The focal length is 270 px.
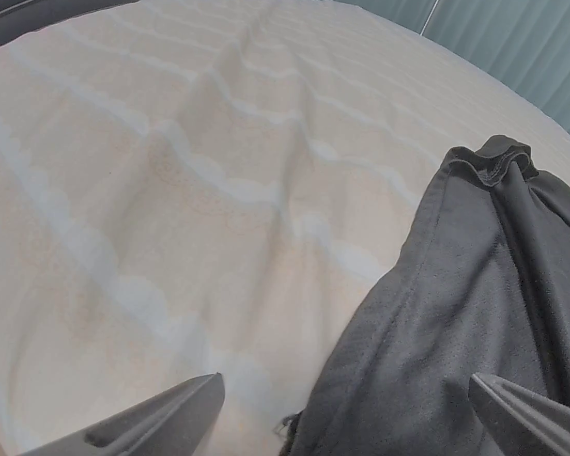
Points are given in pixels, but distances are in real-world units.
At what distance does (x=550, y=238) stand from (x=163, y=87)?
0.371 metres

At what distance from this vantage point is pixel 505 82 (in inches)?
40.16

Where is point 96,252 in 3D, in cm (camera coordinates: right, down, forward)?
(-8.3, 0.9, 10.9)

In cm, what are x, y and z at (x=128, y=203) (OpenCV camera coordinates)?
(-7.7, -1.3, 12.7)

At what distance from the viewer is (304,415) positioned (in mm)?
79

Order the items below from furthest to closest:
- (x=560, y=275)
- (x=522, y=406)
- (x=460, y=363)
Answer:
(x=560, y=275) → (x=460, y=363) → (x=522, y=406)

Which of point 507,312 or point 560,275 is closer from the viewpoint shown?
point 507,312

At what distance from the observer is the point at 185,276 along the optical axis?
0.368 ft

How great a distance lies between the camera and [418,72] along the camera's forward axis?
1.341 feet

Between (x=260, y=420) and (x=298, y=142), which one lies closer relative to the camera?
(x=260, y=420)

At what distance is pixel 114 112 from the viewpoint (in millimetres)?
178

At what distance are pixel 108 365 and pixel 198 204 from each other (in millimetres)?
82

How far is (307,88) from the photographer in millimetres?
241

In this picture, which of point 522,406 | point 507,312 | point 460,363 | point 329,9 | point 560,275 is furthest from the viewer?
point 329,9

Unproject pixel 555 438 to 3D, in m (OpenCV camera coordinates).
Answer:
(0.061, 0.050, 0.030)

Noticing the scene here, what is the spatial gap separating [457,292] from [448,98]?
0.375 meters

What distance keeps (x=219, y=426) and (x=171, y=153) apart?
138 mm

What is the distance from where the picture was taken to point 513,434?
0.144 ft

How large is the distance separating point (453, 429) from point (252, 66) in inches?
12.61

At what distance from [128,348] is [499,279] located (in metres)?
0.197

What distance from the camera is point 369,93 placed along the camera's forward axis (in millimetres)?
272

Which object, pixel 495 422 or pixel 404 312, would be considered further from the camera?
pixel 404 312

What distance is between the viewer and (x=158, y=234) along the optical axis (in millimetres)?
122
